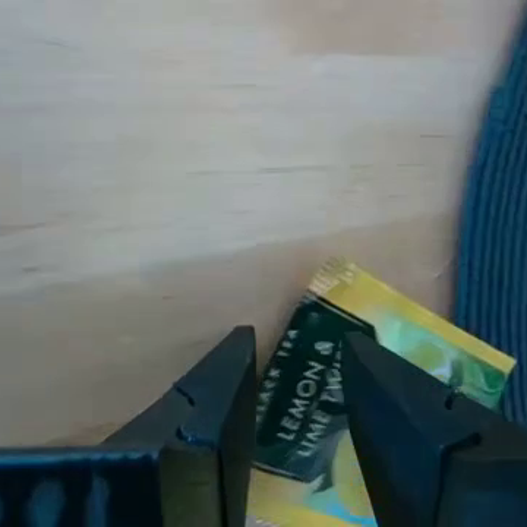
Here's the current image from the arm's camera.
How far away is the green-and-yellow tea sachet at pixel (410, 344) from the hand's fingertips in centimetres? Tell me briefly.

Something like 3 cm.

